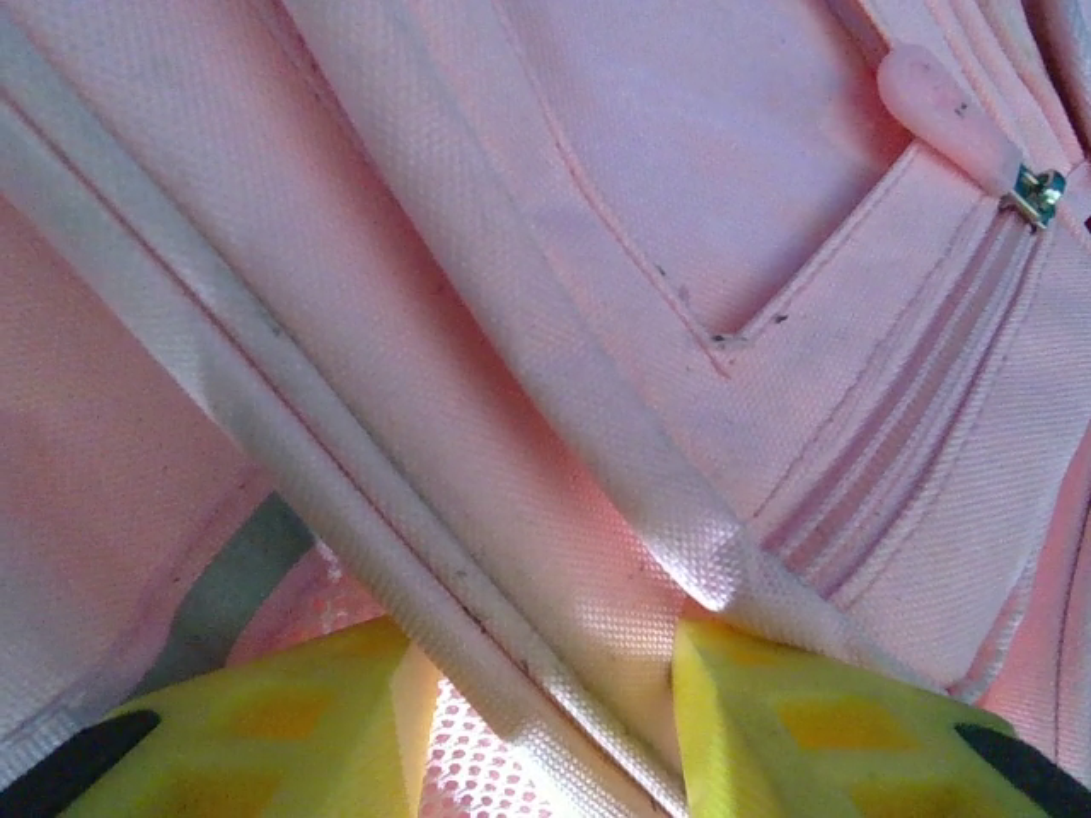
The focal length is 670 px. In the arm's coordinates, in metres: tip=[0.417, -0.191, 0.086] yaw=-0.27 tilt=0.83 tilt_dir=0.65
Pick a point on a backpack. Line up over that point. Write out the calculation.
Backpack: at (517, 358)
Where the gripper would land: (554, 651)
Error right in the image: about -0.014 m
Error up in the image: about 0.038 m
Image right, in the arm's axes = (cos(yaw), sin(yaw)) = (cos(-0.27), sin(-0.27)) = (0.964, -0.267)
Image up, in the arm's axes = (-sin(yaw), cos(yaw)) = (0.267, 0.964)
Move = error right * image right + error up * image up = -0.014 * (0.964, -0.267) + 0.038 * (0.267, 0.964) = (-0.003, 0.040) m
New position = tip + move = (0.417, -0.191) + (-0.003, 0.040) = (0.414, -0.151) m
Distance to move = sqrt((-0.003)^2 + 0.040^2) = 0.040 m
Lined up to begin with (within 0.02 m)? 0.040 >= 0.02, so no
